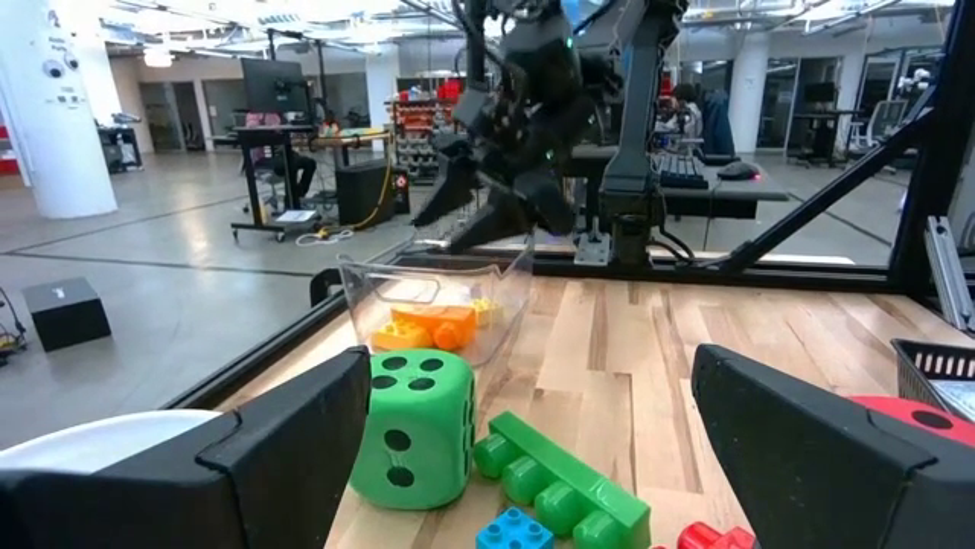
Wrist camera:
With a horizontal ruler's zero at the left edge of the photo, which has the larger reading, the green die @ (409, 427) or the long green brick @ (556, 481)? the long green brick
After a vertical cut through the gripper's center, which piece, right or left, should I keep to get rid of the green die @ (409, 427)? right
